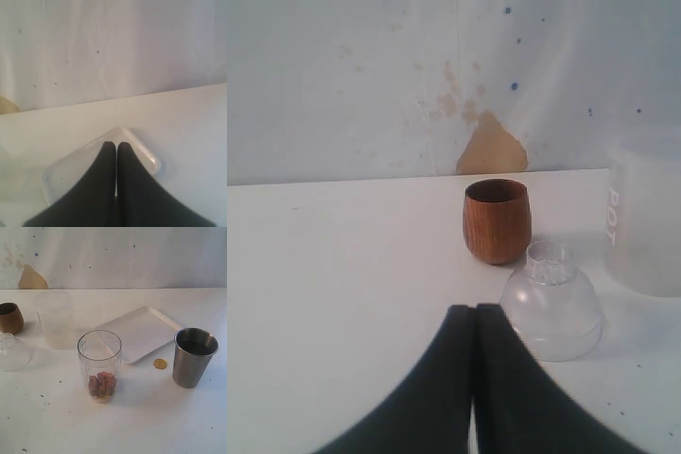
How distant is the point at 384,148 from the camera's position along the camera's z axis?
74.2 cm

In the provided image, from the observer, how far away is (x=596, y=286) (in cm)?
46.4

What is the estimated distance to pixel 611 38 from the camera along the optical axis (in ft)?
2.15

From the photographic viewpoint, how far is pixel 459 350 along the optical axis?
0.09m

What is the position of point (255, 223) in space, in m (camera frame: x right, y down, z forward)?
(-0.269, -0.005, 0.642)

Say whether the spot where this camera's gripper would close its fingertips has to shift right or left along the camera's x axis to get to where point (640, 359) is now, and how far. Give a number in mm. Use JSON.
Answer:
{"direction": "right", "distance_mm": 143}

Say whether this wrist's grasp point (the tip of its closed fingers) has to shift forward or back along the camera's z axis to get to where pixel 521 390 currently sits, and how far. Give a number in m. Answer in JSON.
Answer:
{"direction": "back", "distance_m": 0.043}

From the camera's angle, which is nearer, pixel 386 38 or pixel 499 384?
pixel 499 384

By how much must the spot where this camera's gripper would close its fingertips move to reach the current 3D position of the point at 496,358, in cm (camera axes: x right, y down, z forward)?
(0.3, -0.2, -3.2)

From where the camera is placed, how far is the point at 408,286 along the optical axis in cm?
48.4

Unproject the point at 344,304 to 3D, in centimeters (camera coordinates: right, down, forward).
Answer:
(-10.7, 7.5, 46.5)

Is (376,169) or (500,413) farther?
(376,169)

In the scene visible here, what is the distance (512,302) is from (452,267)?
0.455ft

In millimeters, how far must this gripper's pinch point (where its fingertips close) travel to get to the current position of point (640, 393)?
275

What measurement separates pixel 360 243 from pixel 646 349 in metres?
0.34

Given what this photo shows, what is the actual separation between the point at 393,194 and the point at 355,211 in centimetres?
7.1

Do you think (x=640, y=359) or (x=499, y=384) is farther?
(x=640, y=359)

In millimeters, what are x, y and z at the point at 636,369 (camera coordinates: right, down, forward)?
(141, 110, 364)

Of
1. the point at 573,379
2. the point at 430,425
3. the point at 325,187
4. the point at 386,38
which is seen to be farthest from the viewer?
the point at 325,187

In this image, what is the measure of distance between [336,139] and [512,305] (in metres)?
0.47

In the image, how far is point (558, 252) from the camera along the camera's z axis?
1.261 ft

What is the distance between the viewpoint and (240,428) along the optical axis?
342mm

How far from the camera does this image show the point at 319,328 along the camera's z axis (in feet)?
1.42

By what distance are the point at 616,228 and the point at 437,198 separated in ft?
0.98

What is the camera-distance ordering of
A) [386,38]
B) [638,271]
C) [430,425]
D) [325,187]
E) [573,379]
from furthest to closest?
[325,187], [386,38], [638,271], [573,379], [430,425]

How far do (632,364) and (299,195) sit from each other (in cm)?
54.0

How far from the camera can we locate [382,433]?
0.07 m
